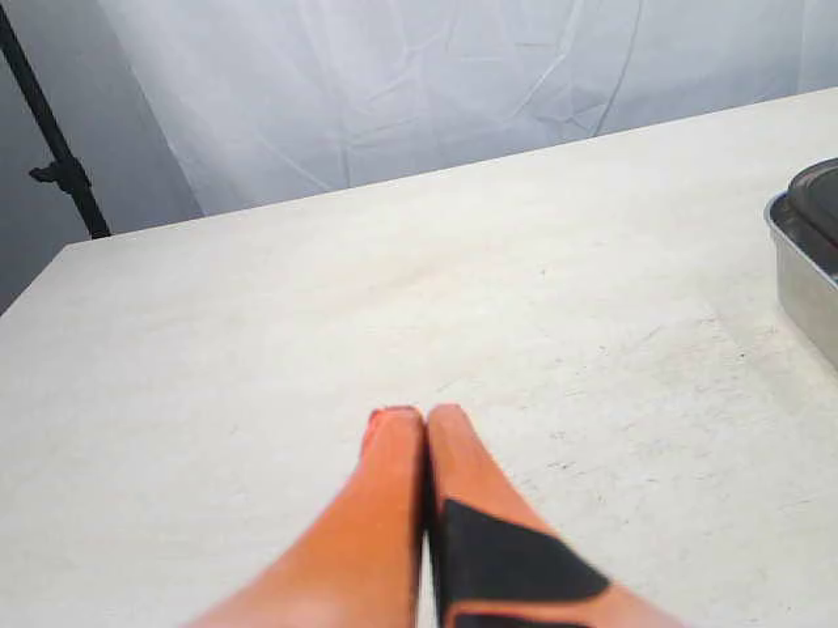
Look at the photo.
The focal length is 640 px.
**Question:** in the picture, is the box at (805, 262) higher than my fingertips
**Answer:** Yes.

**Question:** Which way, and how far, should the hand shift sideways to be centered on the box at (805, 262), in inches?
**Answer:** That's 7.9 in to the right.

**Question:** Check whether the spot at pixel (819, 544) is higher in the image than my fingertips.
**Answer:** No.

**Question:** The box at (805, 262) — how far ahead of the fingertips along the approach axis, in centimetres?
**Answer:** 22.1 cm.

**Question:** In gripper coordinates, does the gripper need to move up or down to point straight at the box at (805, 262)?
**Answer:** It's down.

